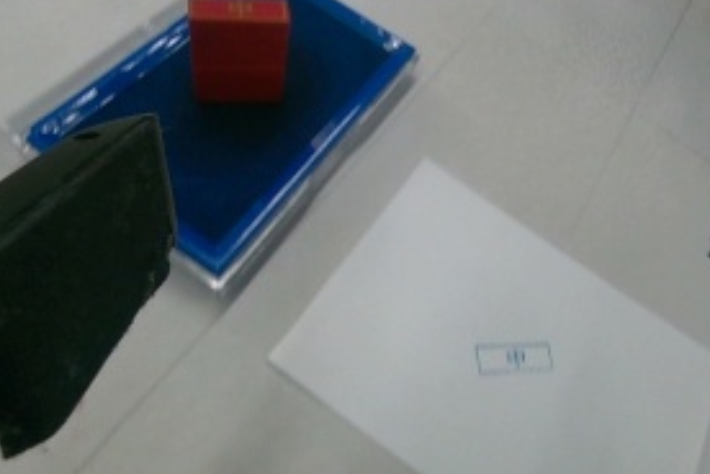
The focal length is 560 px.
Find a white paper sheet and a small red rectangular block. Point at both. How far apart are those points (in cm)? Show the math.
White paper sheet: at (505, 374), depth ≈ 20.2 cm
Small red rectangular block: at (240, 47), depth ≈ 19.0 cm
Offset across the image ≈ 14.8 cm
Depth offset = 20.2 − 19.0 = 1.2 cm
Distance = √(offset across the image² + depth offset²) = √(14.8² + 1.2²) = 14.8 cm
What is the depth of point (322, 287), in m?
0.201
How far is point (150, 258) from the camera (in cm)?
8.2
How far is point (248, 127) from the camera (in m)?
0.211
